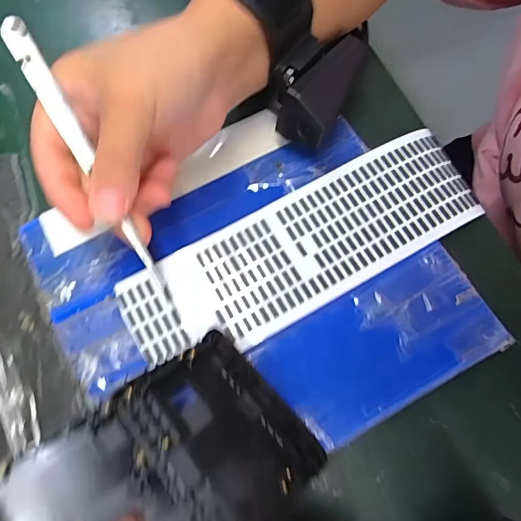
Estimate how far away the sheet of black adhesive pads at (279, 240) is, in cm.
23.4
